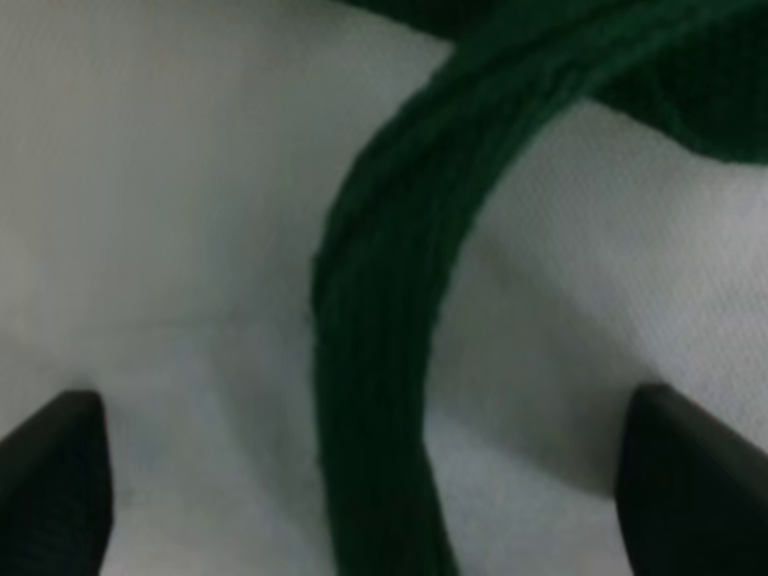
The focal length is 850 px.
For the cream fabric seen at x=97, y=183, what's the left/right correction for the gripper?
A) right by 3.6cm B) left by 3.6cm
B

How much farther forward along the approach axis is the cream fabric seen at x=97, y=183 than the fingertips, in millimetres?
7mm

